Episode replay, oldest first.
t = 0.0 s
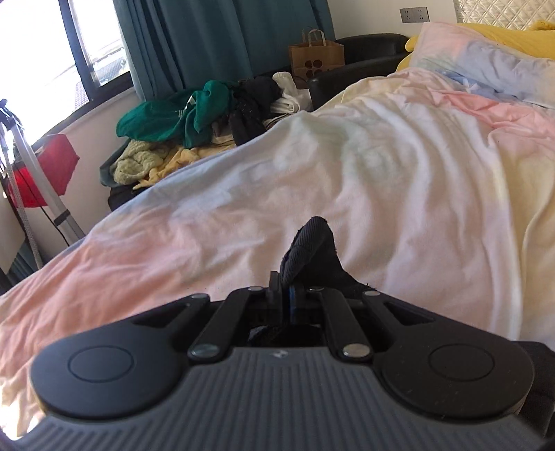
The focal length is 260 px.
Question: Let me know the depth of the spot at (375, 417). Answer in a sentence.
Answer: I'd say 3.6 centimetres.

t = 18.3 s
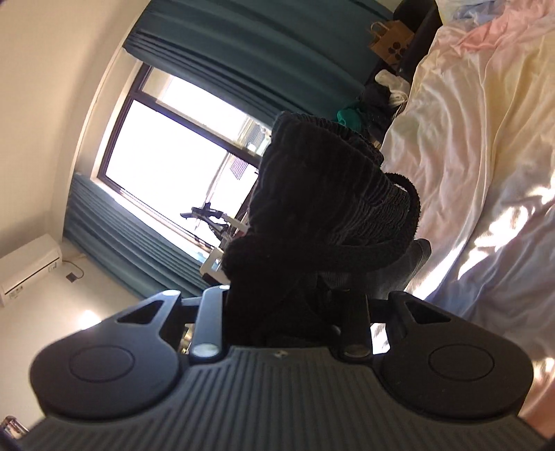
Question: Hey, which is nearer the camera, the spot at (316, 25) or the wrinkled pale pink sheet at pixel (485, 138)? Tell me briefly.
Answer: the wrinkled pale pink sheet at pixel (485, 138)

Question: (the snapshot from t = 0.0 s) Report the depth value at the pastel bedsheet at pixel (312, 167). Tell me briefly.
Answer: Looks like 32.9 centimetres.

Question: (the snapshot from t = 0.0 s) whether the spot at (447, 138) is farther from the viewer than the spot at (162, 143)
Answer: no

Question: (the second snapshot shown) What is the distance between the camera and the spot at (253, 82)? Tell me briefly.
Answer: About 156.4 centimetres from the camera.

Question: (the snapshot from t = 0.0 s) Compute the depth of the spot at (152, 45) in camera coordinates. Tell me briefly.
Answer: 100.9 centimetres.

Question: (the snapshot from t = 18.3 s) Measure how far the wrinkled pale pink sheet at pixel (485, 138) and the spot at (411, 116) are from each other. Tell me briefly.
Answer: About 28.4 centimetres, straight-line.

